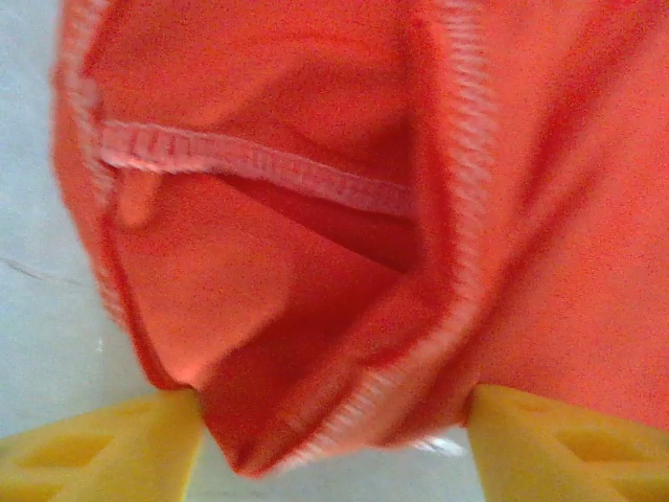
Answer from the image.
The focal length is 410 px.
Query: Distance of the orange t-shirt at x=353, y=211 from the lens?
Result: The orange t-shirt at x=353, y=211 sits about 3.3 inches away.
Query: To point the jaws dead-on at the orange t-shirt at x=353, y=211, how much should they move horizontally and vertically in the end effector's frame?
Result: 0.2 inches right and 1.7 inches up, then it's aligned.
